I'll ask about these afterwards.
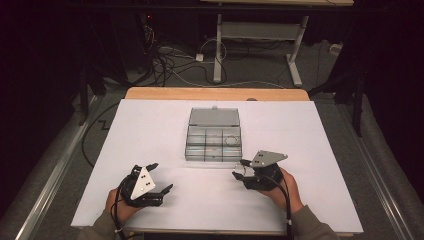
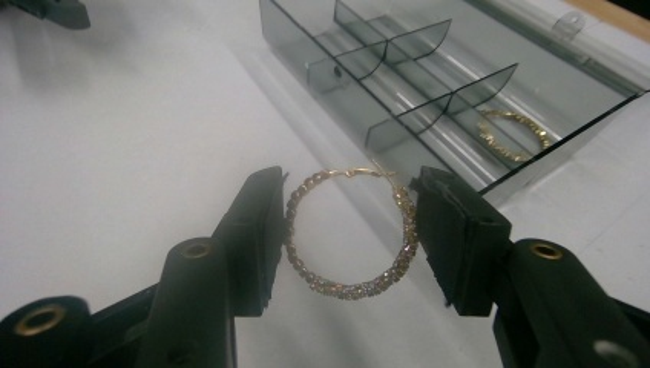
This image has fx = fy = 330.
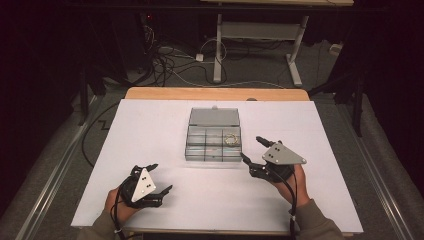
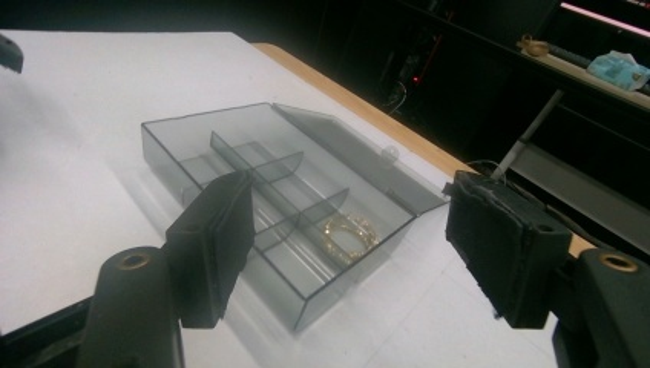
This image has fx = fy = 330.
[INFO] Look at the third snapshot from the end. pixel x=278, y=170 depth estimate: 3.9 inches
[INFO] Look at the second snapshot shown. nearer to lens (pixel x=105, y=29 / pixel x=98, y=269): Pixel x=98, y=269
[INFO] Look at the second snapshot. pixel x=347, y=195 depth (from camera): 6.8 inches
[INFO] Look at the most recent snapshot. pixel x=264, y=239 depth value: 9.7 inches
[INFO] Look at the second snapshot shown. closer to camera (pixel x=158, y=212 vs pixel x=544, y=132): Pixel x=158, y=212
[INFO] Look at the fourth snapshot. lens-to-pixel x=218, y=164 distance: 11.8 inches
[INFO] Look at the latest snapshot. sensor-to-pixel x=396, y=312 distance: 9.2 inches
